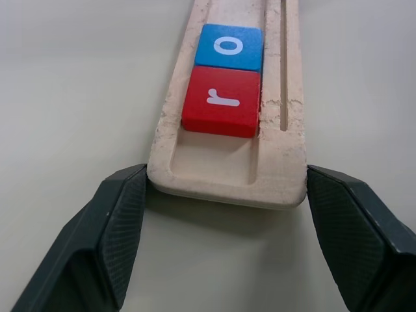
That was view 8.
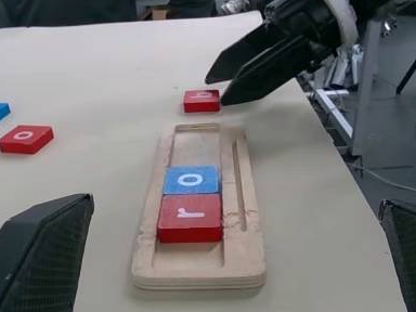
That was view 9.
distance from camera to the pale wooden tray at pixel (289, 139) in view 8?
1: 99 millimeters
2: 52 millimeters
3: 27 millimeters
1
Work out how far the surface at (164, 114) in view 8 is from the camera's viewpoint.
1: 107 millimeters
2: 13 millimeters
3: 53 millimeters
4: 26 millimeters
1
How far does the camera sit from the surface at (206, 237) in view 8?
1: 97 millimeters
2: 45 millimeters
1
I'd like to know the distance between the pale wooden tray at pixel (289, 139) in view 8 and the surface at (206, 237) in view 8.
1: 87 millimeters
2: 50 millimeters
2
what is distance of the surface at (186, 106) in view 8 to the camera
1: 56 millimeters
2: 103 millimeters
2
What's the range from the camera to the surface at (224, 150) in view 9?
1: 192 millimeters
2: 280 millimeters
2
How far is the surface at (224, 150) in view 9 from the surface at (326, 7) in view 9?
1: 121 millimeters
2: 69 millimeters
1
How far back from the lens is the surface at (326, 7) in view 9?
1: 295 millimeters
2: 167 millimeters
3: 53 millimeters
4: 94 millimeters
1
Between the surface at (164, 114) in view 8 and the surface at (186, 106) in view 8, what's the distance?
11 millimeters
